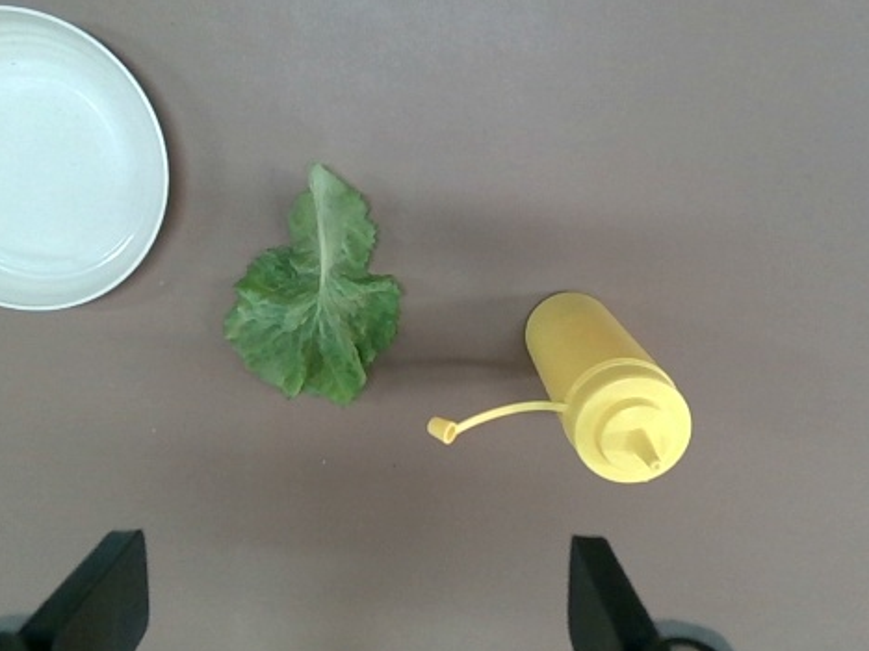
1. Say whether the arm needs to shift left or right to align with the lettuce. Use a full sentence.
To reach the lettuce, the hand has to go left.
2. Robot, how far forward along the gripper's axis is the lettuce from your fingertips? Use a full sentence.
The along-axis distance from the fingertips to the lettuce works out to 346 mm.
